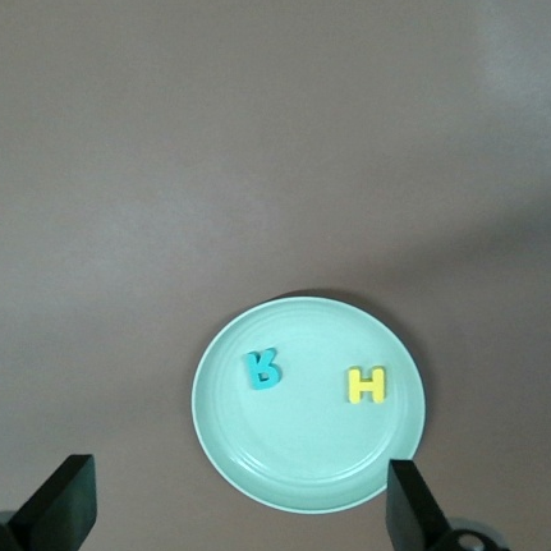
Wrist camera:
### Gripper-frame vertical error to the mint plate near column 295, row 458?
Down 11.3 cm

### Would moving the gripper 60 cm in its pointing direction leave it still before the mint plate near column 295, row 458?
No

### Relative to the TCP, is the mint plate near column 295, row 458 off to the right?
Yes

